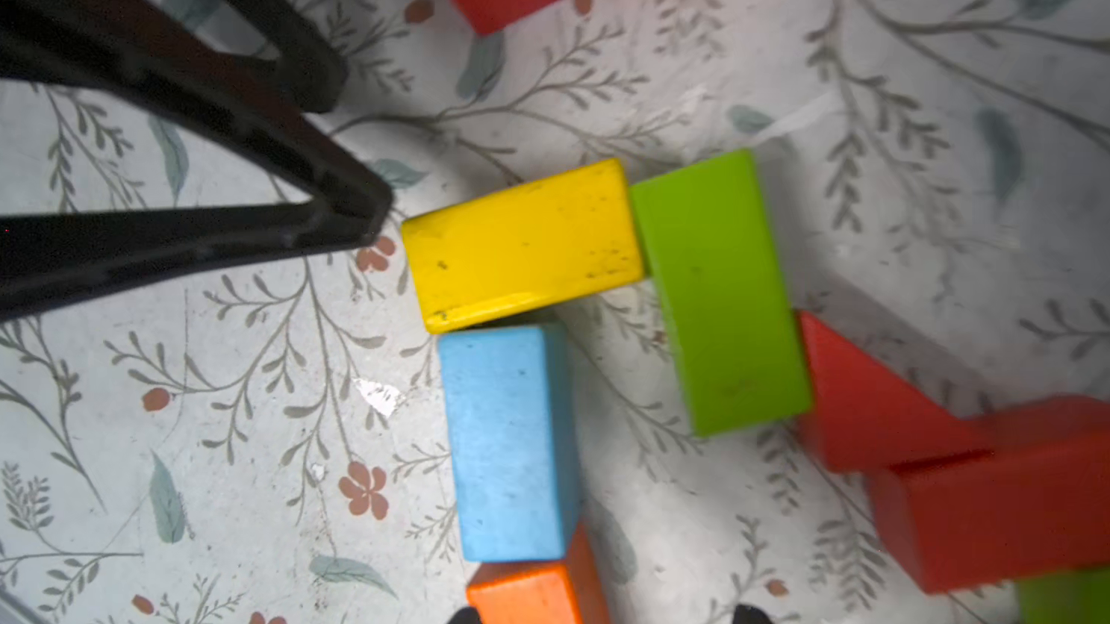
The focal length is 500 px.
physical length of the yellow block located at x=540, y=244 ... 0.057 meters
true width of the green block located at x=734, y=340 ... 0.029 meters
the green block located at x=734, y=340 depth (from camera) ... 0.121 meters
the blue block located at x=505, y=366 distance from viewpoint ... 0.128 meters
